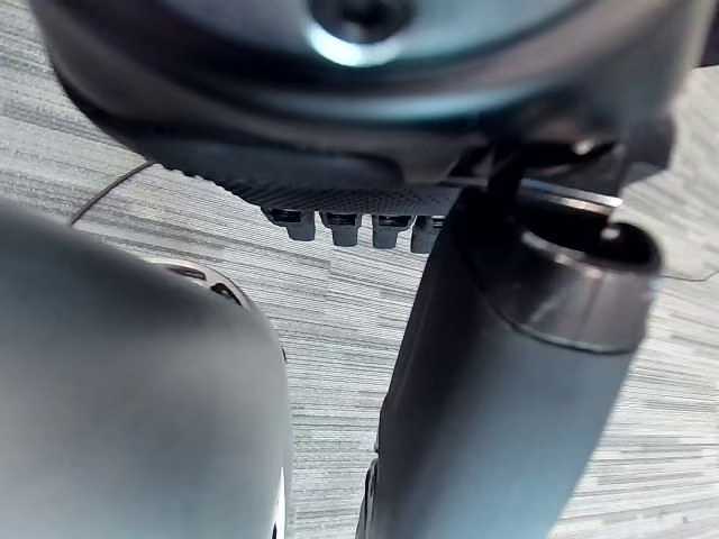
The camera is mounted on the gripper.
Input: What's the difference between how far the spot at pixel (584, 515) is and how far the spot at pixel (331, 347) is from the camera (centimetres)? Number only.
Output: 25
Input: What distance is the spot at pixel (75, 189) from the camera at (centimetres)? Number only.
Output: 48
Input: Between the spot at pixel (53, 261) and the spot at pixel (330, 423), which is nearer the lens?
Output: spot at pixel (53, 261)
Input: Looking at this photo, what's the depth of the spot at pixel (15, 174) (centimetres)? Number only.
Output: 45
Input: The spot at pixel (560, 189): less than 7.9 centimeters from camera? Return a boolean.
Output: true
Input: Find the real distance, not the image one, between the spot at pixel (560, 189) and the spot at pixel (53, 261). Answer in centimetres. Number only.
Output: 14
